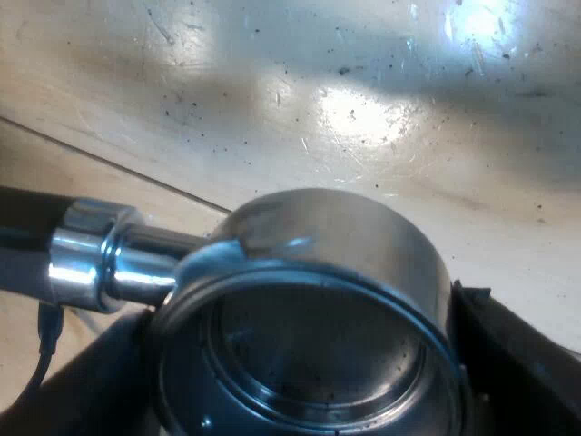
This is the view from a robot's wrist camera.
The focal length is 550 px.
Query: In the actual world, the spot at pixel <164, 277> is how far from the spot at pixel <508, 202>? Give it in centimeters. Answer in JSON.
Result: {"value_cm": 14.6}
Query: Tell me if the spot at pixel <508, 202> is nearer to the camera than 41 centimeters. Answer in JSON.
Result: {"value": true}
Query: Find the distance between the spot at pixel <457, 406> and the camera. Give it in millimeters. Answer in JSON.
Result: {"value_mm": 99}
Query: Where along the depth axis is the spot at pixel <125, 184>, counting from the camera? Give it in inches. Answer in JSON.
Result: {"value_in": 11.5}
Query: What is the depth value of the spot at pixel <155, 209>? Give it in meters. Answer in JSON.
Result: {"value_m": 0.290}
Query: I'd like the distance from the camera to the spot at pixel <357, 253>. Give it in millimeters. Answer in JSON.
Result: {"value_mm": 98}
